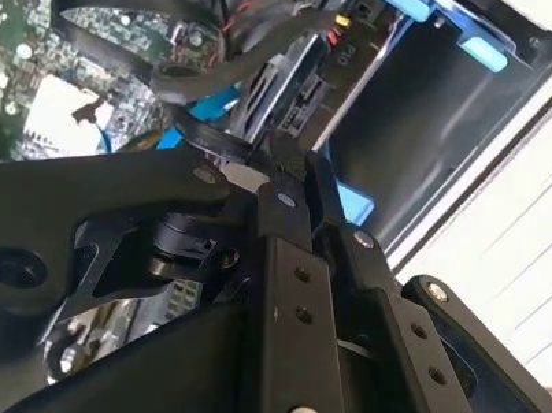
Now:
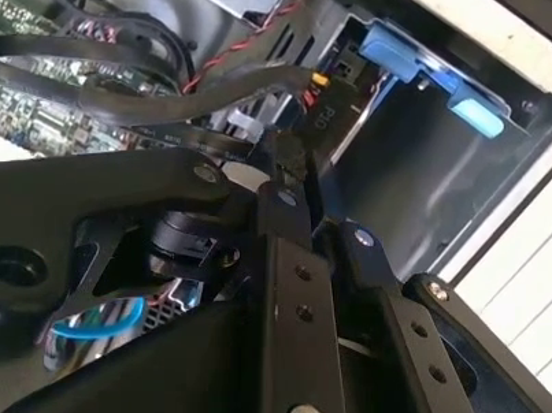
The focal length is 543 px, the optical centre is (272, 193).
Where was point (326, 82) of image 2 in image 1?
[348, 23]
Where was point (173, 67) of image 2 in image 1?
[207, 7]
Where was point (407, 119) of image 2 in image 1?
[428, 55]
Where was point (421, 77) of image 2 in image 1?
[436, 15]
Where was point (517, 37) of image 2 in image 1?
out of view
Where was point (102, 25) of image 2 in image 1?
out of view
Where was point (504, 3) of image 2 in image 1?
out of view
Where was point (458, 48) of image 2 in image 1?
out of view
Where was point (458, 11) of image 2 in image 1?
out of view
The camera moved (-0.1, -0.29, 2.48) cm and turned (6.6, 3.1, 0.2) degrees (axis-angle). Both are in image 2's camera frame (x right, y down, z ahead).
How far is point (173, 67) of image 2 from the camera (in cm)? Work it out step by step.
In image 1: (207, 7)
Lens distortion: small
With the camera's turn undone = (207, 7) rotated by (-6.6, -3.1, -0.2) degrees = (179, 74)
Disparity in y = 74 - 67 = 7 px, too small to triangulate
Depth: about 28.3 cm
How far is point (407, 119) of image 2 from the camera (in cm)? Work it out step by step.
In image 1: (428, 55)
Lens distortion: small
With the camera's turn undone = (428, 55) rotated by (-6.6, -3.1, -0.2) degrees = (393, 121)
Disparity in x = 393 - 407 = -14 px
Pixels from centre = 393 - 272 = 121 px
Depth = (focal length * move right - pixels from centre * move ahead) / disparity = (543 * (-0.1) - 121 * 2.48) / (-14) = (-54.3 - 300.08) / (-14) = -354.38 / (-14) = 25.3 cm
